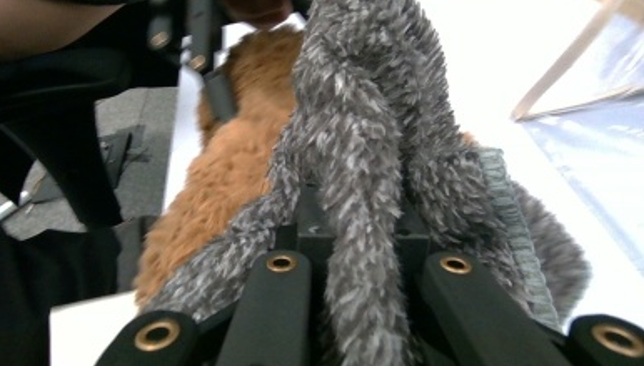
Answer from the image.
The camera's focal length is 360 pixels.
[request] The point at [149, 186] is it farther from camera than the grey fuzzy cloth at [374, 146]? Answer yes or no.
[reply] yes
[request] How much farther off is the point at [129, 184] than the point at [37, 72]? [metres] Round it.
[reply] approx. 0.90 metres
[request] From the camera's viewpoint, is the point at [623, 193] closer in than the point at [125, 156]? Answer yes or no.
[reply] yes
[request] What's the distance to the point at [70, 221] from the camera position? [metres] Round it.
[reply] approx. 1.17 metres
[request] How far off is the point at [344, 321] from whoever took this picture? [metres] Round it.
[reply] approx. 0.07 metres
[request] In the actual world, the grey fuzzy cloth at [374, 146] is how far from the point at [129, 184]? [metres] Round it.
[reply] approx. 1.38 metres
